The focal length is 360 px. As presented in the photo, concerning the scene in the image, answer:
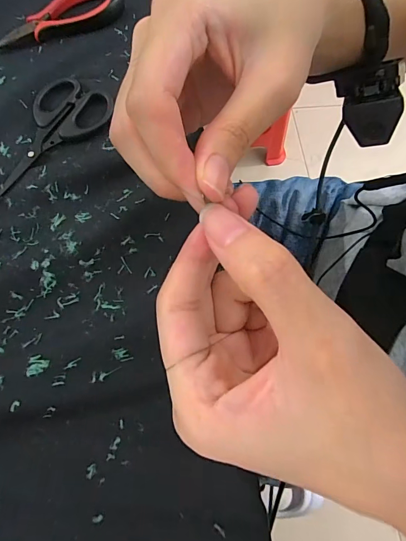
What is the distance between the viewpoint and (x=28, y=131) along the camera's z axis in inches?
9.72

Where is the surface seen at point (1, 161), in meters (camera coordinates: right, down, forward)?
(-0.148, -0.080, 0.239)

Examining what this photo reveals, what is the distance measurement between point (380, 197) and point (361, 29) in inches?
7.93

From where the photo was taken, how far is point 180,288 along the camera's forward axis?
0.129 meters

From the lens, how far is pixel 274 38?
13.0 cm

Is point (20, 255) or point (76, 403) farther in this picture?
point (20, 255)

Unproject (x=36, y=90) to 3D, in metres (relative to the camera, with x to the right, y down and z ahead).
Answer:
(-0.134, -0.144, 0.253)

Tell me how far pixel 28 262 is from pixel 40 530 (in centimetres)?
13.4

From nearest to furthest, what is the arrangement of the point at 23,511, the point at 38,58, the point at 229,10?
the point at 229,10
the point at 23,511
the point at 38,58

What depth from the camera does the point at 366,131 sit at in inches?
8.97

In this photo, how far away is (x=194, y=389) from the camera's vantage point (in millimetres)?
125

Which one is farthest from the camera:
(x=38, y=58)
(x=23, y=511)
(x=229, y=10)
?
(x=38, y=58)

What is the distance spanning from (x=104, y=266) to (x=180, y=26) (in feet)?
0.492

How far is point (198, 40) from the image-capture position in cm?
11.6

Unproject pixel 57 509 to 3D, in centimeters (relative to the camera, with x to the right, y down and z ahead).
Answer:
(-7.4, 11.5, 19.3)

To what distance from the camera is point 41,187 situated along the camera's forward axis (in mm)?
230

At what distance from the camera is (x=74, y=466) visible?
7.77 inches

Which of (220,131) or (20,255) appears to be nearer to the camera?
(220,131)

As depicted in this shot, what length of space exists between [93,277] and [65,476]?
102 mm

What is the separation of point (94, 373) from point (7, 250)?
0.099 metres

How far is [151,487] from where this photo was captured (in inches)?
7.82

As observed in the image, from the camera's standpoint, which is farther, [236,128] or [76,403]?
[76,403]

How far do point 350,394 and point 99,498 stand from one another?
0.484 ft
